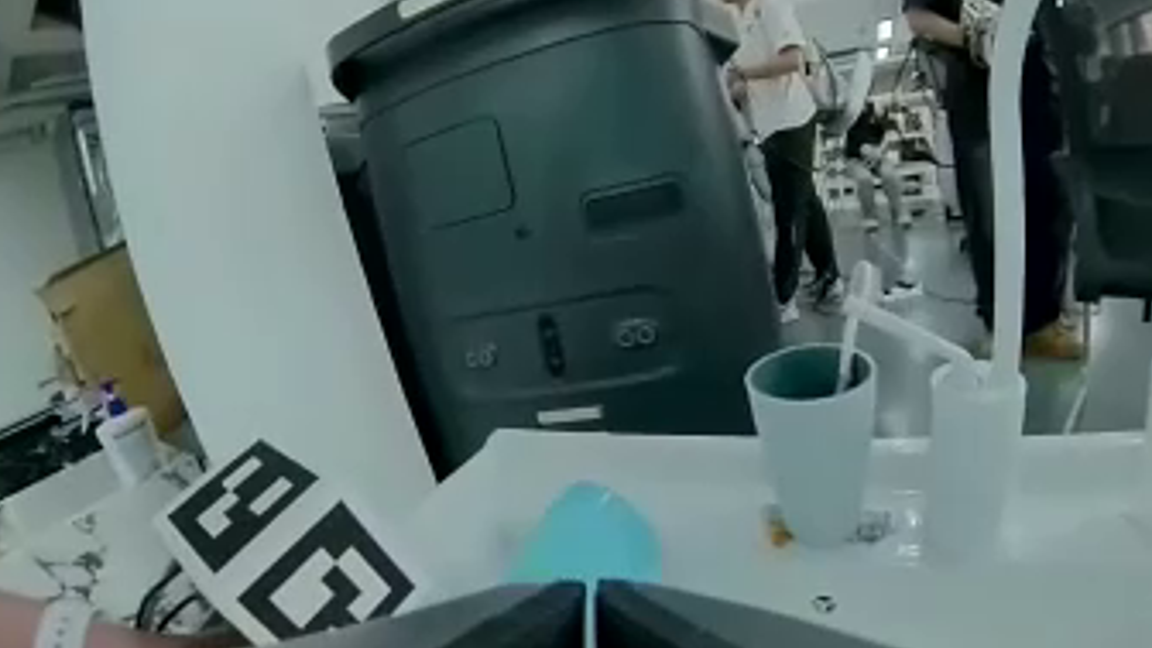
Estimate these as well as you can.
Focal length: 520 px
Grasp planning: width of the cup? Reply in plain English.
That'd be about 67 mm.

